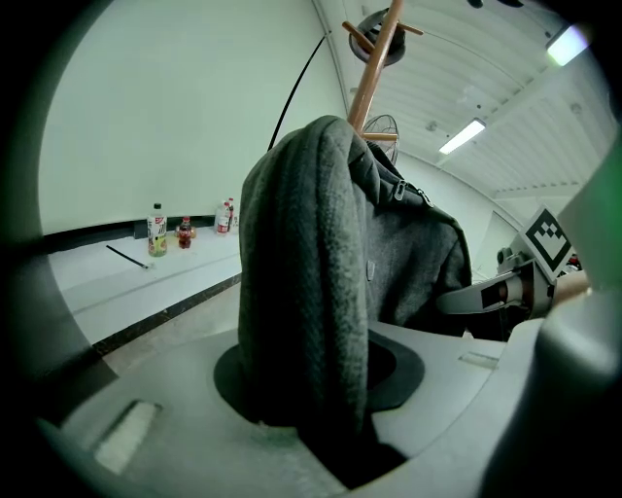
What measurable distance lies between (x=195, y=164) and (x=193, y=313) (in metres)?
0.88

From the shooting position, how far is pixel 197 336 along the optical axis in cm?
63.2

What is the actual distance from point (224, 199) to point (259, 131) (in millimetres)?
568

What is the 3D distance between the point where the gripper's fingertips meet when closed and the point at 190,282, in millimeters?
903

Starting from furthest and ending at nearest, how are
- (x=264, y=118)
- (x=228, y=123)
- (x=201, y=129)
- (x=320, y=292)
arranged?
(x=264, y=118) > (x=228, y=123) > (x=201, y=129) > (x=320, y=292)

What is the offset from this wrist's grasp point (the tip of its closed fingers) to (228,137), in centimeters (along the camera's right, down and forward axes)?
(-52.4, -73.3, 60.0)

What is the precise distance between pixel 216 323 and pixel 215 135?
1.12 m

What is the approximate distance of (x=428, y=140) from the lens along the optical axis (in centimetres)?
213.7

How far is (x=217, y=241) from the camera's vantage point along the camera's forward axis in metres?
0.83

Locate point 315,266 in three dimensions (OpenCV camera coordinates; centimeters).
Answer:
(0.1, 0.7, 5.6)

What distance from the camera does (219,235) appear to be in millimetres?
893

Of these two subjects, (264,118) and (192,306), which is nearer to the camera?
(192,306)

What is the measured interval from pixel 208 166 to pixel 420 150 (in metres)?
4.04

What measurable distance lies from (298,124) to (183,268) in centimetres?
154.5

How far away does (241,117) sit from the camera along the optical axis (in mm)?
695

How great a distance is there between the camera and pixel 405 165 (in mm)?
2839

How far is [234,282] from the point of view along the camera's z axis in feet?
3.51

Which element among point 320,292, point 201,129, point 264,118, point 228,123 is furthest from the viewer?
point 264,118

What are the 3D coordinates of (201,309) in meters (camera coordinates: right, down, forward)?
(-0.709, 0.401, 0.769)

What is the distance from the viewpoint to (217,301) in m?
0.89

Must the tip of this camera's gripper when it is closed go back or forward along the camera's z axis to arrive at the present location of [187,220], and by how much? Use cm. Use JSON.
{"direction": "forward", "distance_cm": 48.4}

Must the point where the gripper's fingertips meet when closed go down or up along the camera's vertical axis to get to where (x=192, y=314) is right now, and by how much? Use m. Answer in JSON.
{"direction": "down", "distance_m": 0.361}

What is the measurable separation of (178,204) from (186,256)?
305 millimetres

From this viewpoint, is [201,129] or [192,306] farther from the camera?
[192,306]

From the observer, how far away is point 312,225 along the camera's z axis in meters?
0.06

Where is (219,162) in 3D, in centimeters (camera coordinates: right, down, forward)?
(-57.9, -52.5, 74.8)
